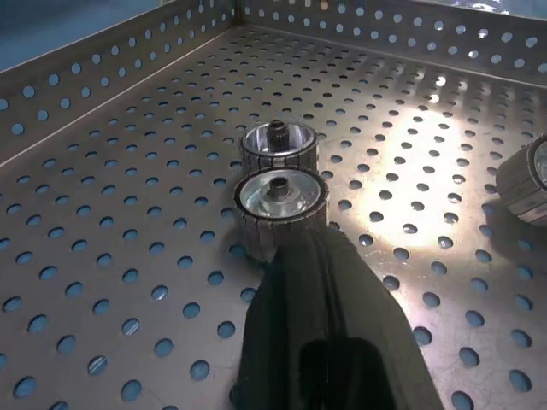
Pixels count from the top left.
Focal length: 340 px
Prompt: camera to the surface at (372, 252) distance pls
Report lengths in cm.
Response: I'd say 14.9 cm.

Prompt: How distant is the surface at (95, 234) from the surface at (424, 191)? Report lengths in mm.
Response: That's roughly 165 mm.

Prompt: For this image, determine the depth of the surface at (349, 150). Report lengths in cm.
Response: Roughly 19.6 cm.

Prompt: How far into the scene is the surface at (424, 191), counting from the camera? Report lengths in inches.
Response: Depth: 6.8 in.

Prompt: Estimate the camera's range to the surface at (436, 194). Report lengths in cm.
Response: Roughly 17.2 cm from the viewpoint.

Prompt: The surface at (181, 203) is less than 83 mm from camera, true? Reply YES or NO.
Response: NO.

